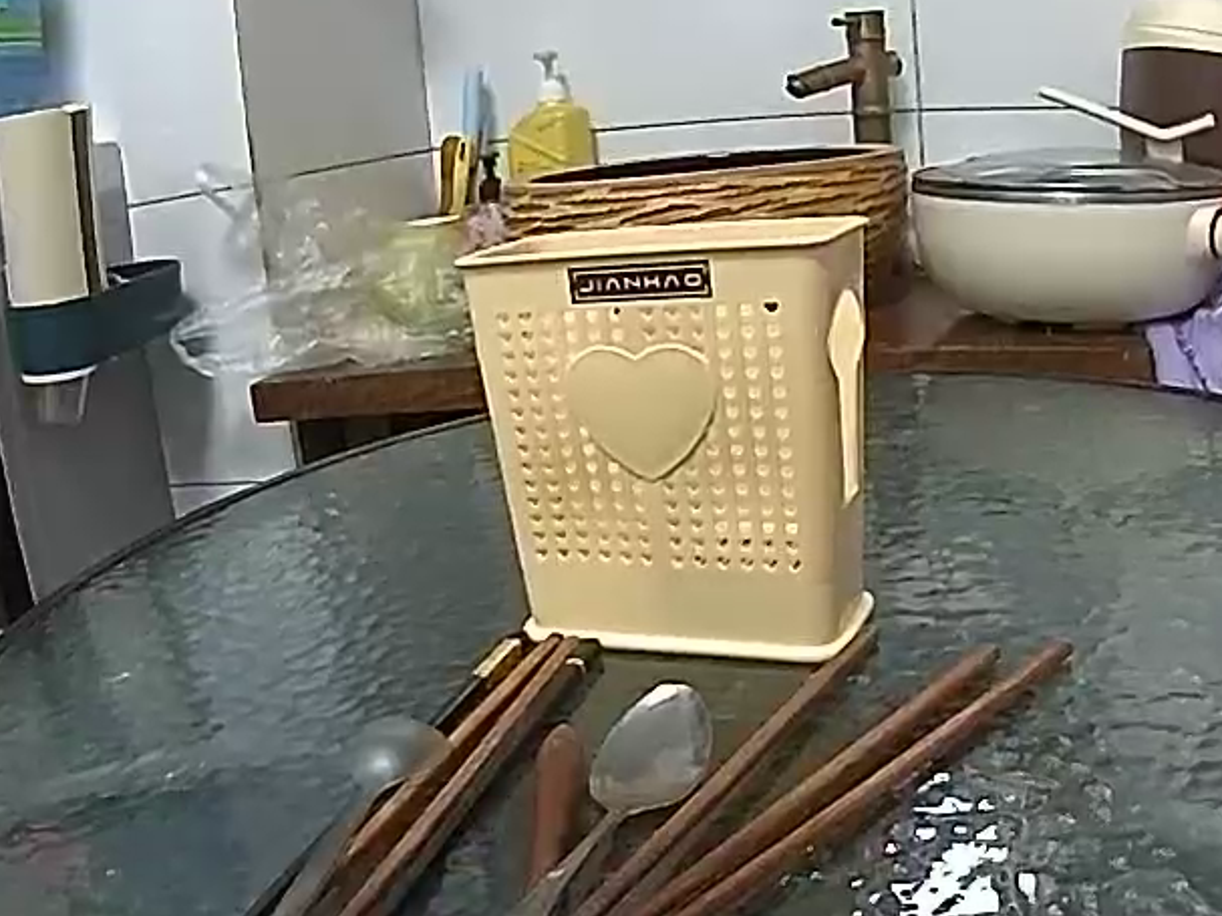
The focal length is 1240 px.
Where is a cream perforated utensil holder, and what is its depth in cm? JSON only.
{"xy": [685, 472], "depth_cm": 44.4}
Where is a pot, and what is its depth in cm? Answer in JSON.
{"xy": [1057, 230], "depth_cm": 91.3}
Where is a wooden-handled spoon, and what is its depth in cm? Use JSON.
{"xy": [554, 794], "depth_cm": 36.4}
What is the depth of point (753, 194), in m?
0.982
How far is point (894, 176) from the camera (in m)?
1.076
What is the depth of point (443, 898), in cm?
33.8
